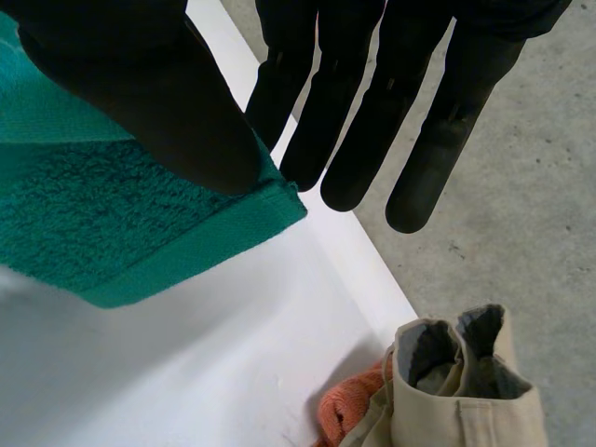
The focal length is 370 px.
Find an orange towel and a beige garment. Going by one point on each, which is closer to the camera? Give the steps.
Orange towel: pixel (345, 404), depth ≈ 25.7 cm
Beige garment: pixel (433, 414), depth ≈ 18.1 cm
Compare the depths: 18.1 < 25.7
Closer: beige garment
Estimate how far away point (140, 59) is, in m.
0.061
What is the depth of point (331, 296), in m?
0.413
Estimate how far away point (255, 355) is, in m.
0.278
